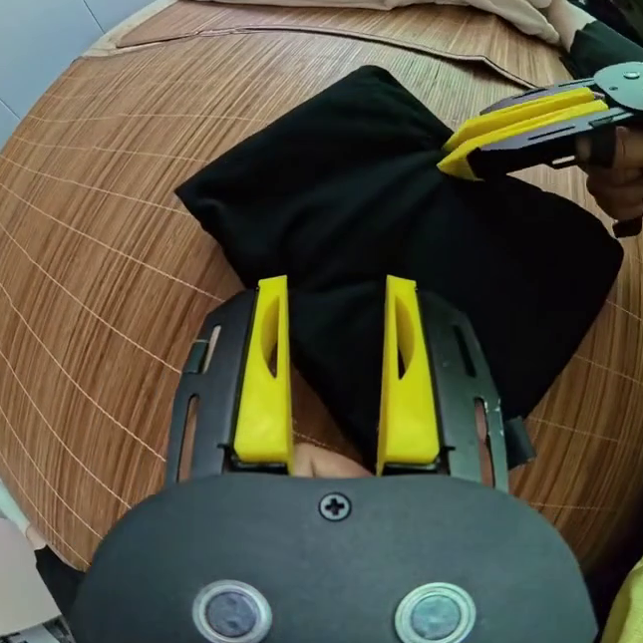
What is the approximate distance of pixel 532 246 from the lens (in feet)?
0.591

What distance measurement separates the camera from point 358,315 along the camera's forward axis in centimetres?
18.9

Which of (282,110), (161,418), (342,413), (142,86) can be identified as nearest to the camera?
(342,413)

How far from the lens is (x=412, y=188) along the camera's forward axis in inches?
7.56

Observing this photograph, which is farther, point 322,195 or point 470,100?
point 470,100

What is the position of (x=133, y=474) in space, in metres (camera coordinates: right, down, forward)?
(-0.180, 0.151, 0.217)

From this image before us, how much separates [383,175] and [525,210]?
4.95 inches

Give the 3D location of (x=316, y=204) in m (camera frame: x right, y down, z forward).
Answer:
(-0.004, -0.087, 0.199)

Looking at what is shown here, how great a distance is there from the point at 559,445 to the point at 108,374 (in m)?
0.427

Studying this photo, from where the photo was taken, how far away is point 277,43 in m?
0.301

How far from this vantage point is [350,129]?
195mm

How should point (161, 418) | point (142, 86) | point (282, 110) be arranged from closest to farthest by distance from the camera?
1. point (161, 418)
2. point (282, 110)
3. point (142, 86)

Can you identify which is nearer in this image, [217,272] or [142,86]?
[217,272]

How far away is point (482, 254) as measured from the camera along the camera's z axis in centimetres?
18.4

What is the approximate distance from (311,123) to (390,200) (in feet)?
0.313

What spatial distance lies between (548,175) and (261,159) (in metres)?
0.297

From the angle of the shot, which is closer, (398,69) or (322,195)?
(322,195)

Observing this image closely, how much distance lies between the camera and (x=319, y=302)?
0.193m

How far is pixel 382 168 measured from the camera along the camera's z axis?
197 mm

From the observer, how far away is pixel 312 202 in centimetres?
19.9

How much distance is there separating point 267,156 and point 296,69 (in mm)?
220

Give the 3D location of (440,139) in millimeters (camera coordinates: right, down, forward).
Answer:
(103, -156, 197)

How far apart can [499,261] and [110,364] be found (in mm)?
361
